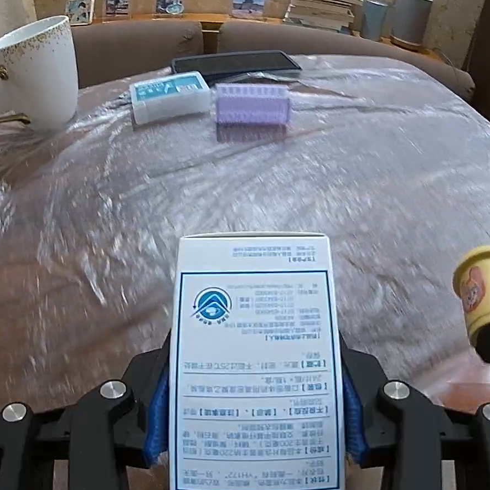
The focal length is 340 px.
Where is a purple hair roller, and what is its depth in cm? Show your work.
Pixel: (253, 106)
Edges: (215, 103), (290, 104)
Size in pixels = sqrt((290 - 215)^2 + (104 - 103)^2) = 75 px
True size: about 6.6 cm
Depth = focal length * true size / size in pixels = 340 * 6.6 / 75 = 29.9 cm
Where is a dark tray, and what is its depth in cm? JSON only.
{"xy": [234, 63], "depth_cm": 37.0}
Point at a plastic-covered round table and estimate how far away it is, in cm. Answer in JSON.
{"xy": [256, 184], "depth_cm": 25.8}
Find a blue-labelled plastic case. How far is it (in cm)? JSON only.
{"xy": [170, 98], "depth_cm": 30.1}
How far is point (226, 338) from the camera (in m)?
0.093
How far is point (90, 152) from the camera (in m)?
0.277
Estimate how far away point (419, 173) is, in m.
0.282
